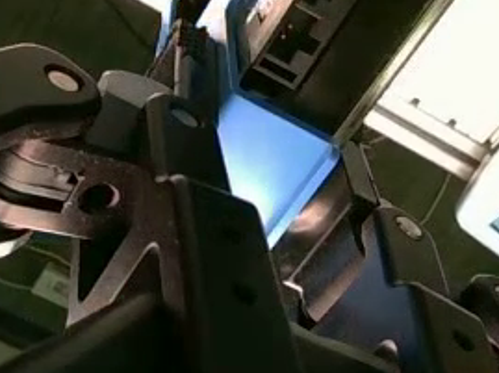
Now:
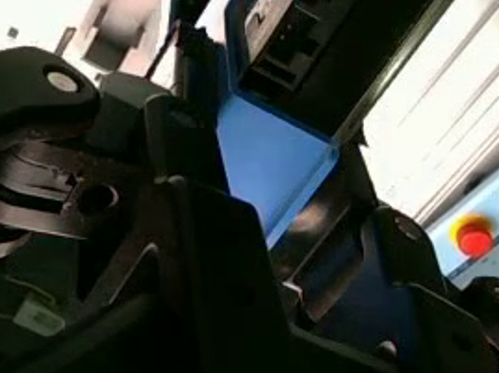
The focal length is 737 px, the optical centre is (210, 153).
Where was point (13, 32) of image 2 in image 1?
out of view
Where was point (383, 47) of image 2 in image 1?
moved
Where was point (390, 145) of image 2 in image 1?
[483, 37]
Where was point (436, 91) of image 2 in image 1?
out of view
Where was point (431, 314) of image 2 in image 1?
on the gripper
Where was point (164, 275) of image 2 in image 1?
on the gripper
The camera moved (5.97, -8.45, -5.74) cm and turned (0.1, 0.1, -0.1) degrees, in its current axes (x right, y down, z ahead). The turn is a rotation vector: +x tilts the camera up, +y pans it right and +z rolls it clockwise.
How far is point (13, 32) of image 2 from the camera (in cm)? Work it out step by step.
Same point in image 1: out of view, so can't triangulate
Depth by eye ≈ 60.4 cm
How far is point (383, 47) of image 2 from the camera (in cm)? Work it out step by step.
Same point in image 1: it moved, so can't triangulate
Depth by eye ≈ 13.2 cm
